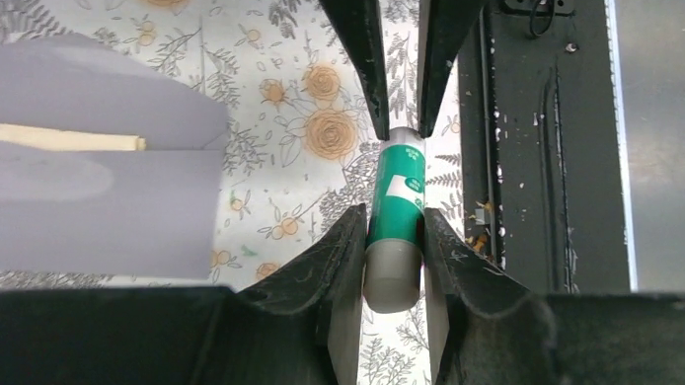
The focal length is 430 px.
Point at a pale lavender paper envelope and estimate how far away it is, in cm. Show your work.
Pixel: (89, 212)
Edges: (96, 272), (106, 48)
Size in the image = sqrt((106 - 96)^2 + (272 - 48)^2) = 224 px
True size: about 16.1 cm
Depth = focal length * true size / size in the image = 430 * 16.1 / 224 = 30.9 cm
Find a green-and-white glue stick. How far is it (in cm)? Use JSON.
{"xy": [394, 233], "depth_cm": 13.4}
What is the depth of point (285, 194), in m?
0.324
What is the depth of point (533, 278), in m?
0.358
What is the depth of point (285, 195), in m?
0.324
